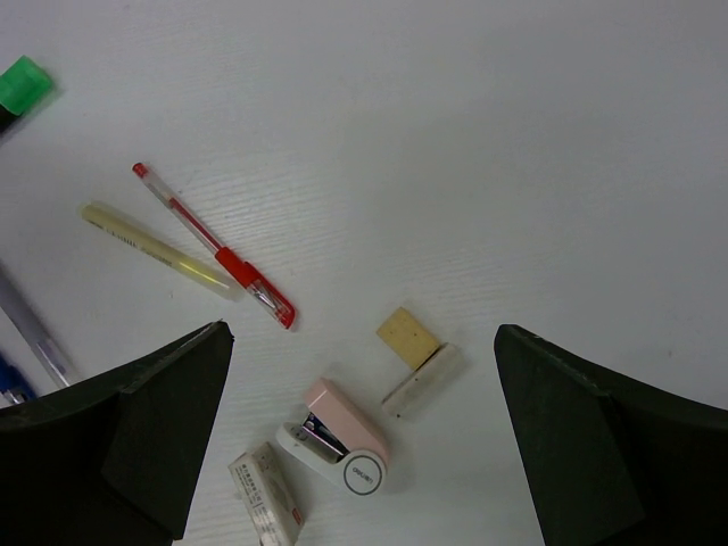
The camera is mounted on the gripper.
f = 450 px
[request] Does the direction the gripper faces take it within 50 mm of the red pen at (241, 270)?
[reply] nope
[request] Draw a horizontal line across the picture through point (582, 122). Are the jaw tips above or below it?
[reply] below
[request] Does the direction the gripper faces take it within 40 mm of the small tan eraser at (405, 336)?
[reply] nope
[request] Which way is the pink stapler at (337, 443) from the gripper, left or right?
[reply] left
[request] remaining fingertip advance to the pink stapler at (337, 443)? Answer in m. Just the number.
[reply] 0.009
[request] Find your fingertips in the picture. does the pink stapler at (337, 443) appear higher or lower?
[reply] lower
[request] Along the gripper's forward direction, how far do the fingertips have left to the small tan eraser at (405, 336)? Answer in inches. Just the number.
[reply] 2.4
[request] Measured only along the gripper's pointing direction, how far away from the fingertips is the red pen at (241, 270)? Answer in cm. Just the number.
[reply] 9.8
